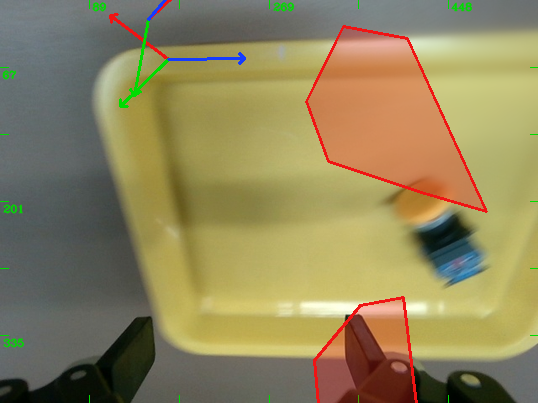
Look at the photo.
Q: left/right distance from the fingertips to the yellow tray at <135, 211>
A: Left 8.6 centimetres
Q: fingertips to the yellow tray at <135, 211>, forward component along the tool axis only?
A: 7.8 centimetres
